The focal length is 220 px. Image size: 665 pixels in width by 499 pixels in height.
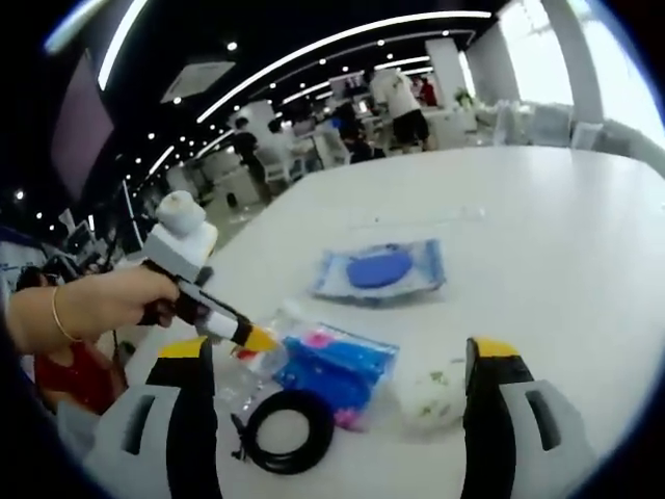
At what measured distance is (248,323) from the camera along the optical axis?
20.4 centimetres

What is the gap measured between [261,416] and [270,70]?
4.812m

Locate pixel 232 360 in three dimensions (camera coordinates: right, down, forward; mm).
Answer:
(-161, 176, 278)

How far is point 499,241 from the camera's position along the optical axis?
299 mm

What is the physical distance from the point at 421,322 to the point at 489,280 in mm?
119

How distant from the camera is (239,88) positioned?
332.9 centimetres

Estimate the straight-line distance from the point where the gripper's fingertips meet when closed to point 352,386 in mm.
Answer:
110

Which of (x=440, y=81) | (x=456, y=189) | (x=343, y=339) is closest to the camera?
(x=343, y=339)

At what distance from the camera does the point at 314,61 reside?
3.682 metres

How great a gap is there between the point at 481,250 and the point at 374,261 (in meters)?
0.182

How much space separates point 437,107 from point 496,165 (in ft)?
17.337

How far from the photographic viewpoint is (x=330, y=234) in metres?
0.503

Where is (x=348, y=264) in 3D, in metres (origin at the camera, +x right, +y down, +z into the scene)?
(0.020, 0.032, 0.373)

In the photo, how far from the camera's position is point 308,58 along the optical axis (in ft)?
11.726

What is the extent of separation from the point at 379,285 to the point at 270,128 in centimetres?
318.1

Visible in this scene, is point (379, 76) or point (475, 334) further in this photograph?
point (379, 76)

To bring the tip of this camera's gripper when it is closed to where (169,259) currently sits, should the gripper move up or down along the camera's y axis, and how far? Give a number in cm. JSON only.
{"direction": "up", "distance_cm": 4.3}

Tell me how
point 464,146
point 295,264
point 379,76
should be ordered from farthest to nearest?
point 464,146 > point 379,76 > point 295,264

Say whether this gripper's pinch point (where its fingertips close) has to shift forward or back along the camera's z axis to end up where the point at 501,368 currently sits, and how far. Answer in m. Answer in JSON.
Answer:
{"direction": "back", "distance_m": 0.067}

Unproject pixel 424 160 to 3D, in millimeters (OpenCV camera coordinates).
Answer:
(341, -331, 769)

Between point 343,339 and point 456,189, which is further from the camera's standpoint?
point 456,189

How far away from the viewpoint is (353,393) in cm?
18.7

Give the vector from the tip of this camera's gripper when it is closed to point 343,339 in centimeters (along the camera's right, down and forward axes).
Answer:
(-0.3, 6.2, 13.0)

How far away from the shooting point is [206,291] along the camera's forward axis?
1.539ft

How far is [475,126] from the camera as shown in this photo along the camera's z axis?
86.78 inches

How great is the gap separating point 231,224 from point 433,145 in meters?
3.567

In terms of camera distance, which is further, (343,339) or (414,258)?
(414,258)
